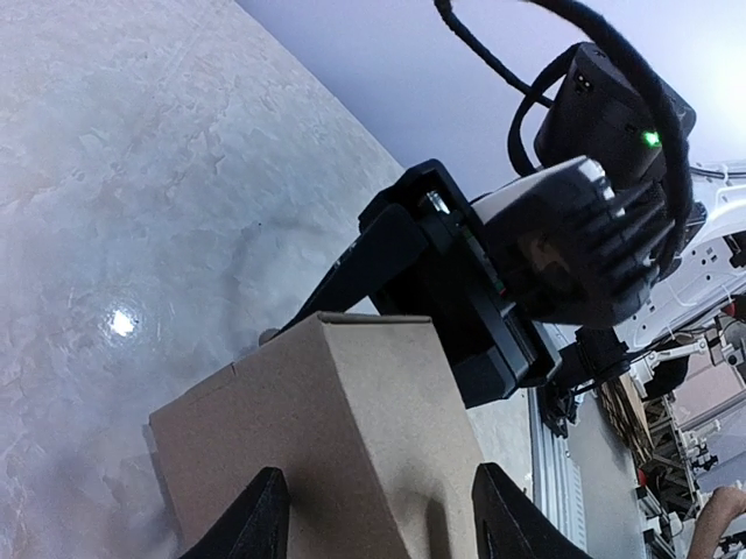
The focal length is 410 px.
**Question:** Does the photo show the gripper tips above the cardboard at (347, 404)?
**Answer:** No.

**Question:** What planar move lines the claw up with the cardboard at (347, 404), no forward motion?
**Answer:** For the TCP to aim directly at the cardboard at (347, 404), the required in-plane correction is 0.3in to the left and 0.8in up.

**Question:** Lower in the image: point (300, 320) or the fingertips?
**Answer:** In the image, the fingertips appear lower than point (300, 320).

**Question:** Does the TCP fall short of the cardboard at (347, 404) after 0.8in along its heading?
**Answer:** No

